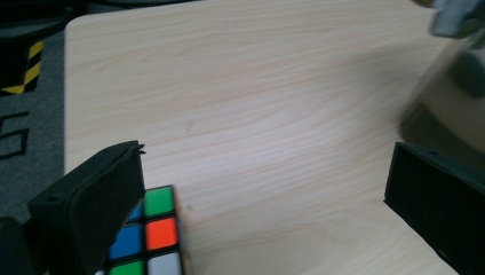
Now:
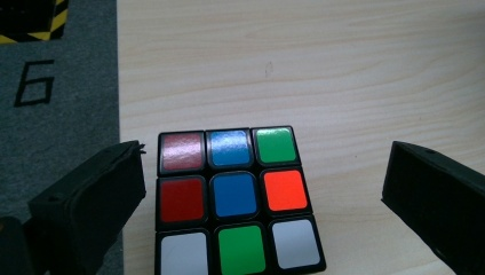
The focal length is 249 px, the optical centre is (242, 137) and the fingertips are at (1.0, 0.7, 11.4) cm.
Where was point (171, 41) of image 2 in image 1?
[110, 111]
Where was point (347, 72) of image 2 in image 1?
[254, 120]
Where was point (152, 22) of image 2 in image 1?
[95, 96]
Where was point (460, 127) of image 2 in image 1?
[343, 155]
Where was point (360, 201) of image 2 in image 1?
[258, 227]
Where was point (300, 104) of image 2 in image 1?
[213, 153]
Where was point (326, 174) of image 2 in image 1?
[232, 209]
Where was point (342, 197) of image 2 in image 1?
[244, 226]
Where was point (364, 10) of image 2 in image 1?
[272, 64]
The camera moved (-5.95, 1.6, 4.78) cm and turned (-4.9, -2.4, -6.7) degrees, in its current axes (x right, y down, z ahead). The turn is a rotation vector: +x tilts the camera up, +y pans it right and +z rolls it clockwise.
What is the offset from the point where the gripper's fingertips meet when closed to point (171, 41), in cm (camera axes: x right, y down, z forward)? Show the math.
Same point in image 1: (110, 111)
Lens distortion: small
Corrected for the turn = (110, 111) rotated by (4.9, 2.4, 6.7) degrees = (126, 75)
Disparity in x = 126 - 171 = -45 px
Pixels from centre = 126 - 242 = -116 px
Depth = (focal length * move right - pixels from centre * move ahead) / disparity = (249 * (-5.95) - (-116) * 4.78) / (-45) = (-1481.55 - (-554.48)) / (-45) = -927.07 / (-45) = 20.6 cm
Right of the camera = (x - centre x) * depth / focal length = (171 - 242) * 20.6 / 249 = -5.9 cm
Down from the camera = (y - centre y) * depth / focal length = (41 - 137) * 20.6 / 249 = -7.9 cm
Offset = (right, down, depth) - fingertips = (-5.9, -7.9, 20.6) - (1.0, 0.7, 11.4) = (-6.9, -8.6, 9.2) cm
Between the fingers? no
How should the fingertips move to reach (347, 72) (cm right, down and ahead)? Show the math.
Same point in image 1: (254, 120)
Lens distortion: small
Corrected for the turn = (254, 120) rotated by (4.9, 2.4, 6.7) degrees = (268, 101)
Disparity in x = 268 - 347 = -79 px
Pixels from centre = 268 - 242 = 26 px
Depth = (focal length * move right - pixels from centre * move ahead) / disparity = (249 * (-5.95) - 26 * 4.78) / (-79) = (-1481.55 - 124.28) / (-79) = -1605.83 / (-79) = 20.3 cm
Right of the camera = (x - centre x) * depth / focal length = (347 - 242) * 20.3 / 249 = 8.6 cm
Down from the camera = (y - centre y) * depth / focal length = (72 - 137) * 20.3 / 249 = -5.3 cm
Offset = (right, down, depth) - fingertips = (8.6, -5.3, 20.3) - (1.0, 0.7, 11.4) = (7.6, -6.0, 8.9) cm
Between the fingers? no
